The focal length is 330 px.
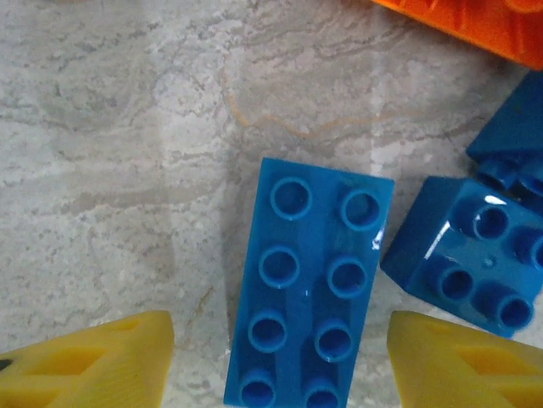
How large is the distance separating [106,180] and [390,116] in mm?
84

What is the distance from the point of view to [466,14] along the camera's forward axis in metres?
0.080

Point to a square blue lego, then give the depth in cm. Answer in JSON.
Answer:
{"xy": [463, 269], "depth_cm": 8.0}

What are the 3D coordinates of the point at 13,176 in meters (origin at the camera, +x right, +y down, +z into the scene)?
(-0.075, -0.008, 0.095)

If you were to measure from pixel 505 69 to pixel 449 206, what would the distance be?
0.156ft

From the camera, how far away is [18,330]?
101mm

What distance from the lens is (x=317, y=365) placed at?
0.274 ft

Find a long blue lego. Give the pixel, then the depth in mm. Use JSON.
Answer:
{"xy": [309, 293], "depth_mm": 80}

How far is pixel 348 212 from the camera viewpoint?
7.8 centimetres

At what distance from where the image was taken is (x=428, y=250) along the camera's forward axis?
81 millimetres

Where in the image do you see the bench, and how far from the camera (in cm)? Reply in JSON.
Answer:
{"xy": [110, 170], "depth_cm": 9.5}

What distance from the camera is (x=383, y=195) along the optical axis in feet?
0.252

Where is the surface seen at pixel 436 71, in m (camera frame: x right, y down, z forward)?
(0.046, -0.037, 0.093)

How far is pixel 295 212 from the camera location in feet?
0.247

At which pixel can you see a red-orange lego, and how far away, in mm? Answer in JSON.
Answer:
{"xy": [474, 21], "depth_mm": 80}

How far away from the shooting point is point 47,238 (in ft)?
0.319

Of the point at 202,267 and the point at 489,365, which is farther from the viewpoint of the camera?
the point at 202,267

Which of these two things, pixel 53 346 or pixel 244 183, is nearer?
pixel 53 346

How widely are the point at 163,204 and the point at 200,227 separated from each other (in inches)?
0.50

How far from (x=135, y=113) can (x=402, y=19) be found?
0.260 ft
